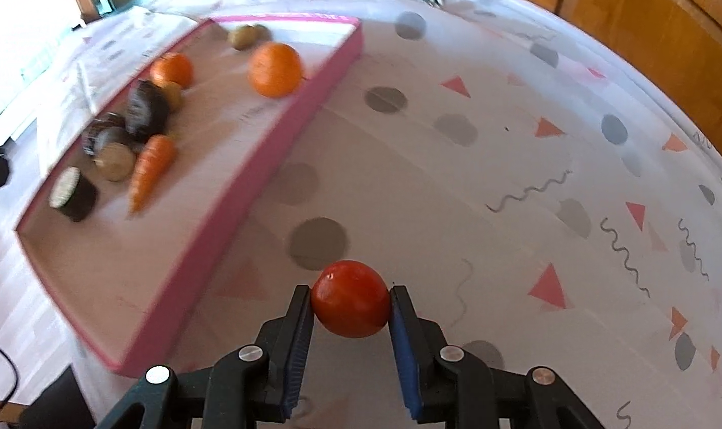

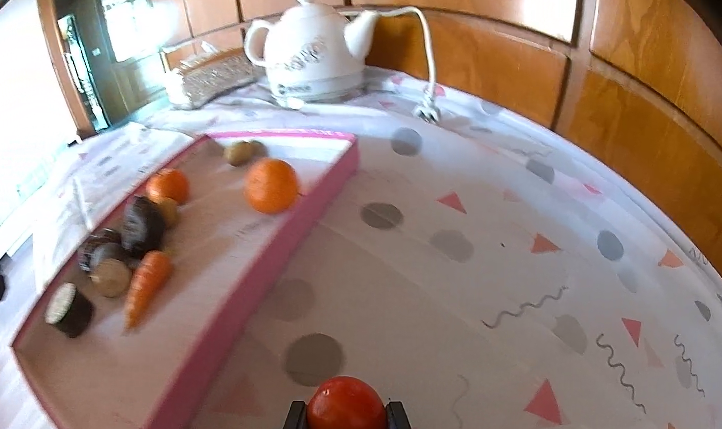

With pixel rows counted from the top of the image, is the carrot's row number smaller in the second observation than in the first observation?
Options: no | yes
no
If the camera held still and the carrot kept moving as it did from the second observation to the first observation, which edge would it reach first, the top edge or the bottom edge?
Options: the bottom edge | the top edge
the top edge
